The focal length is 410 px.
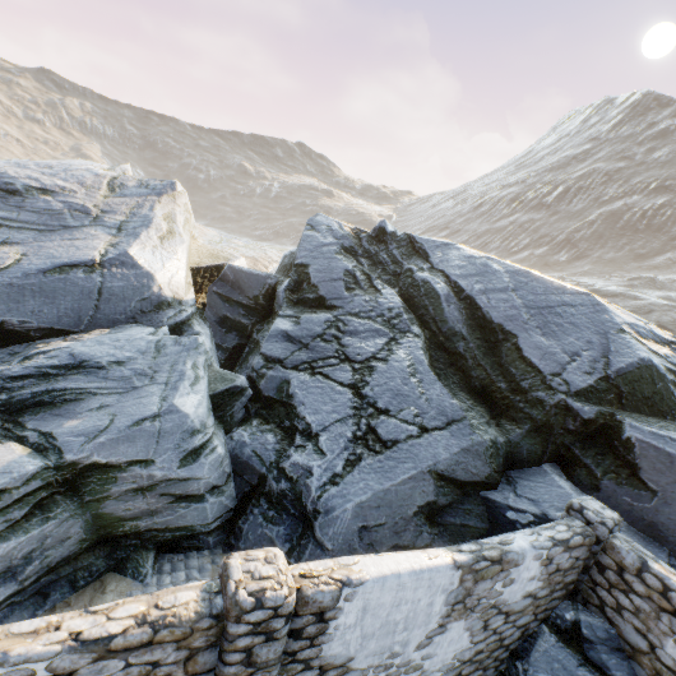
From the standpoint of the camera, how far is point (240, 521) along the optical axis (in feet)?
28.5

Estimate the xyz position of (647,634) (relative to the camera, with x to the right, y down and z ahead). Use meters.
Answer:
(4.75, 4.56, 6.07)

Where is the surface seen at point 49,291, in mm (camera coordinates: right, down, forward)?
(-7290, -1161, 10517)

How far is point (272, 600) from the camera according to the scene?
13.5 ft

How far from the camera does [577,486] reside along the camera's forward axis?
891cm

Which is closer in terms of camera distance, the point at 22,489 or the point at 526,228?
the point at 22,489

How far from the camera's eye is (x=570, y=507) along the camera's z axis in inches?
278

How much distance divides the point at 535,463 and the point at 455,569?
488 centimetres

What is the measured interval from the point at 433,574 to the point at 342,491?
256 cm

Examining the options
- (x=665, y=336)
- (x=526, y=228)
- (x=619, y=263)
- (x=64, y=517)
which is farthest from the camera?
(x=526, y=228)

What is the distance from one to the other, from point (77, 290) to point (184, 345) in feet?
11.4

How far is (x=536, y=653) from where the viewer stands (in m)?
6.60

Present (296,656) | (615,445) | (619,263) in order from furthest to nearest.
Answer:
(619,263) > (615,445) > (296,656)

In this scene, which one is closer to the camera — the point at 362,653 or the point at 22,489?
the point at 362,653

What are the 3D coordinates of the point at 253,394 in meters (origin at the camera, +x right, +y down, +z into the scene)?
(-2.25, 1.53, 10.92)

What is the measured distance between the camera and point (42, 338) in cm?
1054

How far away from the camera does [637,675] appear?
6.14m

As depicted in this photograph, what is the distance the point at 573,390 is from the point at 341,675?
291 inches

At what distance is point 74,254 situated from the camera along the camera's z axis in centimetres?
1145

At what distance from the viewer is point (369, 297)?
1207 cm

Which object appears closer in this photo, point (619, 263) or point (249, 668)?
point (249, 668)

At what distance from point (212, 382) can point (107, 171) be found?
11.4 m

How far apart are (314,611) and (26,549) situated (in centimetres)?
496
